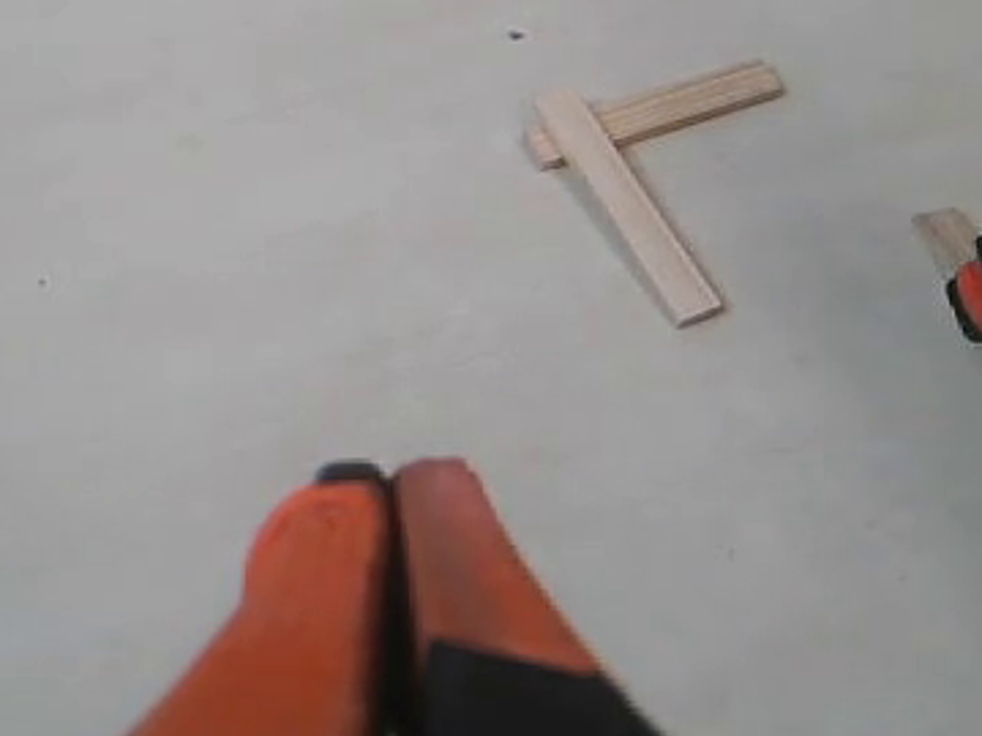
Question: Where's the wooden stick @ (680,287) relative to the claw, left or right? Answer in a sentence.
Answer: In the photo, the wooden stick @ (680,287) is found to the right of the gripper.

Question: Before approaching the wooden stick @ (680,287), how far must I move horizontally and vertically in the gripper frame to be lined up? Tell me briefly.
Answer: Shift 0.107 m right and 0.130 m down.

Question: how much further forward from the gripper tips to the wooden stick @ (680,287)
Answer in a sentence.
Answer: Measured along the approach axis, the fingertips are short of the wooden stick @ (680,287) by 0.348 m.

